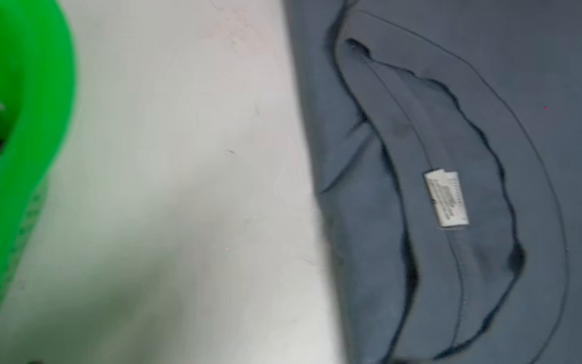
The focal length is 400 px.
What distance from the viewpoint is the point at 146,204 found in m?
0.198

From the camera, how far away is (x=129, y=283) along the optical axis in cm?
18.5

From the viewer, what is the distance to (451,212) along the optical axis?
8.77 inches

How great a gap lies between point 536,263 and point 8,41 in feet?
0.832

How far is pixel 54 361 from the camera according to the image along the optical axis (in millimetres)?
168

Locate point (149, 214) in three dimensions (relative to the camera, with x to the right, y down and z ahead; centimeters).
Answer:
(-7.4, 1.6, 19.7)

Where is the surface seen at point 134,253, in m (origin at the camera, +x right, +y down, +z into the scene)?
(-0.079, 0.033, 0.189)

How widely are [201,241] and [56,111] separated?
0.102 m

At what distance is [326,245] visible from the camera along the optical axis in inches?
8.40

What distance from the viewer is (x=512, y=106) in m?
0.251

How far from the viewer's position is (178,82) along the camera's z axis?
0.734ft

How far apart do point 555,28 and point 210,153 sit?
23.1 cm

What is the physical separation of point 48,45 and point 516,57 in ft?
0.851

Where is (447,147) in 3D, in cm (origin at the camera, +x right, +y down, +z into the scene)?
(8.4, -1.9, 23.8)

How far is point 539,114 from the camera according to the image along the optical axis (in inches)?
9.94

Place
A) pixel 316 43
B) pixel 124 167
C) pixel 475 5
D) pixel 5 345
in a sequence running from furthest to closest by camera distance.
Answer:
pixel 475 5 > pixel 316 43 > pixel 124 167 > pixel 5 345

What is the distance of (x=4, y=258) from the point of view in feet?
0.337

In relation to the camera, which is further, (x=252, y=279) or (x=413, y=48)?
(x=413, y=48)

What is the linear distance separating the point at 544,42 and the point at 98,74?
27.3 centimetres

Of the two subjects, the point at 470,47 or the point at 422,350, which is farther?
the point at 470,47

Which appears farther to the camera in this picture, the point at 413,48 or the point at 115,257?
the point at 413,48

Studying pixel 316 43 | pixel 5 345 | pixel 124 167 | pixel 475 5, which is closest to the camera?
pixel 5 345

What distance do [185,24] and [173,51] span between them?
21 millimetres
